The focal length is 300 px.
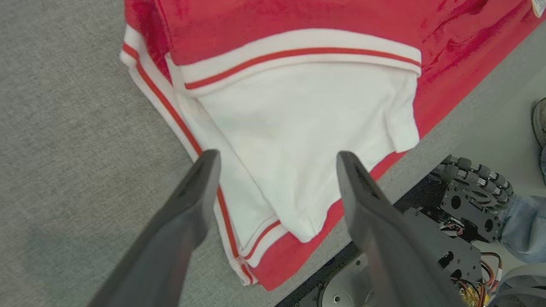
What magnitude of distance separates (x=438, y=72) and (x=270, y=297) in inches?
8.74

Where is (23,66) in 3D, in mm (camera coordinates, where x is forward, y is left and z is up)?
(140, 125, 44)

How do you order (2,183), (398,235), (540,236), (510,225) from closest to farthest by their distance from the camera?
(398,235)
(2,183)
(540,236)
(510,225)

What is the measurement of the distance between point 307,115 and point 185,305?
0.144 m

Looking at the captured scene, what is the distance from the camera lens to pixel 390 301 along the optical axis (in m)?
0.066

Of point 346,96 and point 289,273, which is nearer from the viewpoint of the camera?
point 346,96

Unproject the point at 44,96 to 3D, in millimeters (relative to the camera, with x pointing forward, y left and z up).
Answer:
(144, 117, 29)

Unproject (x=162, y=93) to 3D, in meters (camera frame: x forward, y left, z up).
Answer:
(0.160, 0.061, 0.033)

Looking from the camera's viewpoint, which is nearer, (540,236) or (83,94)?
(83,94)

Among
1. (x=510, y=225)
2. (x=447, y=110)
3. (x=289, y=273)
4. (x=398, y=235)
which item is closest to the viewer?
(x=398, y=235)

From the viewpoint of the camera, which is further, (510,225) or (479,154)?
(479,154)

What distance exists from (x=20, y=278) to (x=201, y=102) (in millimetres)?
133

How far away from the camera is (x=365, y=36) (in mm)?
176

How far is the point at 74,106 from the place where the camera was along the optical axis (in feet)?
0.490

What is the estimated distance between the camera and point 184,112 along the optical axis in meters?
0.162

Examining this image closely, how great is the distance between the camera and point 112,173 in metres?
0.160

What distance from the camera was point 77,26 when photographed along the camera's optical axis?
14.7 centimetres

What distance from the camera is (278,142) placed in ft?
0.590

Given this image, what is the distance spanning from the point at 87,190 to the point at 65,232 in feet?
0.082

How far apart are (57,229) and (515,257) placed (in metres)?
0.907

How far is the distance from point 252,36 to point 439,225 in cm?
57.1

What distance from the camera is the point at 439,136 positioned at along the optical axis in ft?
0.880

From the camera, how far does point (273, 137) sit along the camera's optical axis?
0.584ft
